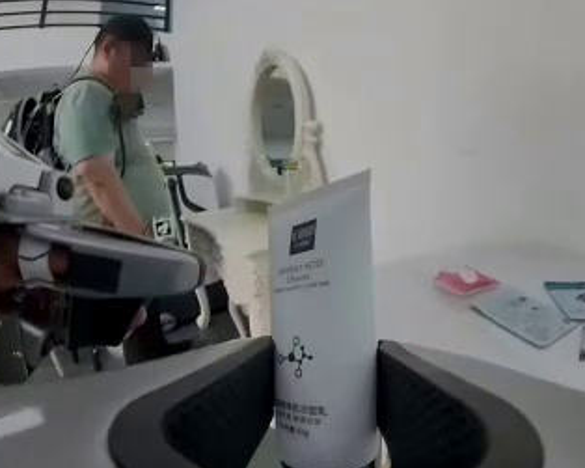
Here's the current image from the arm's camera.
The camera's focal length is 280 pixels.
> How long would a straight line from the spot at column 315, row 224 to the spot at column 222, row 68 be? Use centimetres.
~212.0 centimetres
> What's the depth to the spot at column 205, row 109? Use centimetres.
~217.3 centimetres
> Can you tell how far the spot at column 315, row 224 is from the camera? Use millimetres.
~106 millimetres
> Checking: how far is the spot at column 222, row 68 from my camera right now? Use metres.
~1.798 metres
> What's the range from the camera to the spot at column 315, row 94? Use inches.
~44.1 inches
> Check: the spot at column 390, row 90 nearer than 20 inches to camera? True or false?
false
